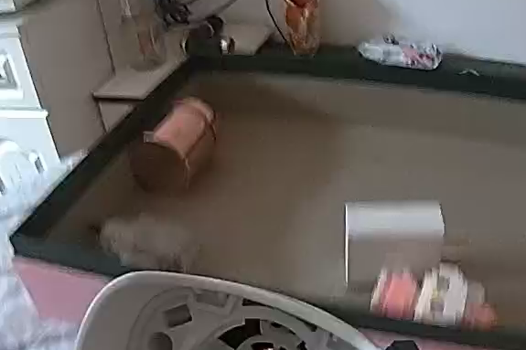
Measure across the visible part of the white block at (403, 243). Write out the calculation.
Physical size ≈ 4.9 cm
Edge pixels: (346, 245), (443, 243)
Size in the image = sqrt((443 - 346)^2 + (245 - 243)^2) = 97 px
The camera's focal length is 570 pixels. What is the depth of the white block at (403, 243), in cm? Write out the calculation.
Distance = focal length * physical size / size in the image = 570 * 4.9 / 97 = 28.8 cm
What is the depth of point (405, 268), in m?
0.278
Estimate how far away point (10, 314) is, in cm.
30.5
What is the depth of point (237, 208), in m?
0.358
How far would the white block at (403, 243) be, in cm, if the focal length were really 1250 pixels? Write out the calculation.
Distance = focal length * physical size / size in the image = 1250 * 4.9 / 97 = 63.1 cm
